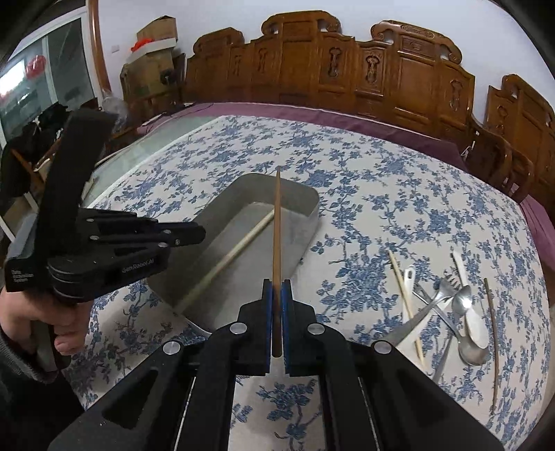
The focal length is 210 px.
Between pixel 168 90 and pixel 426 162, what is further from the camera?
pixel 168 90

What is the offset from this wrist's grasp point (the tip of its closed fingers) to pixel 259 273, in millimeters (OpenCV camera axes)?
(-20, 9, 118)

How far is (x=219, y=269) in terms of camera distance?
253 millimetres

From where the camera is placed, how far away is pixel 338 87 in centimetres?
96.0

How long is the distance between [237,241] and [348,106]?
43.52 inches

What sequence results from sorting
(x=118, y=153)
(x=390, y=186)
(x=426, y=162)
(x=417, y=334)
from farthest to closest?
1. (x=118, y=153)
2. (x=426, y=162)
3. (x=390, y=186)
4. (x=417, y=334)

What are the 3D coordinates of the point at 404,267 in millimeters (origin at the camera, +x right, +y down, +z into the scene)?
(165, 43, 237)

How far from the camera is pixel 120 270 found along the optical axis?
0.094 m

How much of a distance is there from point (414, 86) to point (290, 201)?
1101mm

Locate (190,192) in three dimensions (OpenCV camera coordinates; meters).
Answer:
(-0.159, -0.078, 0.372)

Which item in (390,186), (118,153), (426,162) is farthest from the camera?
(118,153)

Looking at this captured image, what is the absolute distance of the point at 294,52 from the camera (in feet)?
3.115

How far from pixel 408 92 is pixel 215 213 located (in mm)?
1164

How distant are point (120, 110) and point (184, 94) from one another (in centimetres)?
60.8

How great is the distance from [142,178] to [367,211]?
1.614 feet

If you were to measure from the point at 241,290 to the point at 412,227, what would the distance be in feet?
0.868

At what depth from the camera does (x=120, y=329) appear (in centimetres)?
19.6

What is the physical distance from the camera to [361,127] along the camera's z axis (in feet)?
2.756

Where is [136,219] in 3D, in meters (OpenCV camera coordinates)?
(-0.126, -0.013, 0.163)

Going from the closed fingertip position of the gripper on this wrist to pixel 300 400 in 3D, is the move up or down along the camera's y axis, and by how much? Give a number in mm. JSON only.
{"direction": "down", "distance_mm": 116}

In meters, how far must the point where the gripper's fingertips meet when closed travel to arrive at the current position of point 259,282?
0.114

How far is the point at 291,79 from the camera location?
1.060 meters

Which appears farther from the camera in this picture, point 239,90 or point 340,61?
point 239,90

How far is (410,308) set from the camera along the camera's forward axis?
0.198 meters

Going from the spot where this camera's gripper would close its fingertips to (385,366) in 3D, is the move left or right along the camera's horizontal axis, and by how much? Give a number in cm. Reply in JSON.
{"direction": "right", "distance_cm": 3.5}

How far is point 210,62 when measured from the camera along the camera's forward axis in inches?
48.38

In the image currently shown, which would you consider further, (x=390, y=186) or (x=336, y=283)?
(x=390, y=186)
